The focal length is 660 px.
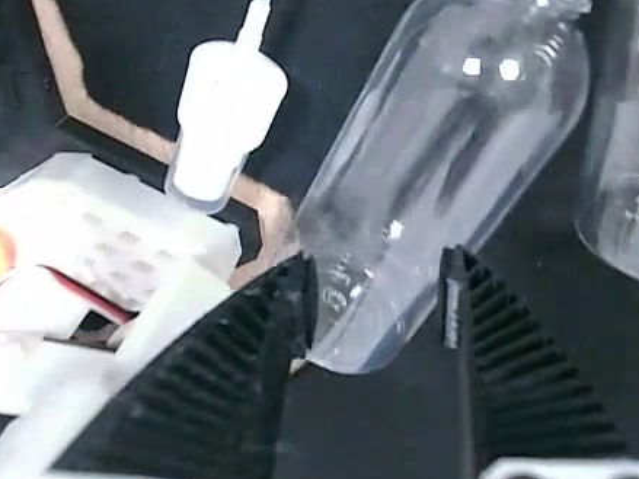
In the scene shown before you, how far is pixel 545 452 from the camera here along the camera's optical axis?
0.085 m

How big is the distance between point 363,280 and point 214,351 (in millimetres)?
54

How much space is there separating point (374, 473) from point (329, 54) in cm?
16.2

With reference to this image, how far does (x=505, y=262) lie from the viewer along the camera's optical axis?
0.604 ft

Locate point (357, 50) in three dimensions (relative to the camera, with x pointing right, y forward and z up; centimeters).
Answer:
(0.9, 15.5, 4.5)

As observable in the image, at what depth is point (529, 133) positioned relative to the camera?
130 mm

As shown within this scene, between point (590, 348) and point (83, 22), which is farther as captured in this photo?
point (590, 348)

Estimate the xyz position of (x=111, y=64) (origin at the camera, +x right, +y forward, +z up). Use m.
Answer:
(-0.052, 0.168, 0.044)

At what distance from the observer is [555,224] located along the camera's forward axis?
174 mm

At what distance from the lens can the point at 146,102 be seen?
6.80 inches

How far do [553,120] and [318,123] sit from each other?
0.202ft

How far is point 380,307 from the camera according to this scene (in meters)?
0.156

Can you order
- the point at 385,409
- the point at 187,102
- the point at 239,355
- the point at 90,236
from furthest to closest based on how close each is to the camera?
the point at 385,409, the point at 90,236, the point at 187,102, the point at 239,355

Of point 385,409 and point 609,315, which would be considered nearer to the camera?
point 609,315

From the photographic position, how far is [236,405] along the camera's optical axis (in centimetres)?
9.8

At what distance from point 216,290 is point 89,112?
58 millimetres

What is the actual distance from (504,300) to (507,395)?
0.024m

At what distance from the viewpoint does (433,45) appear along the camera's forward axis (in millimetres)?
125

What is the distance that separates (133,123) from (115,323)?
0.192 ft

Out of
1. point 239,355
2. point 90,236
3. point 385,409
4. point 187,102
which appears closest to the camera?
point 239,355

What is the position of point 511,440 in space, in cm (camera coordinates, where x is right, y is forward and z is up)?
(2.5, 8.7, -2.6)

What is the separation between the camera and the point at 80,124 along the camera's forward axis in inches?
7.12

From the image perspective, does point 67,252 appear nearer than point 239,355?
No
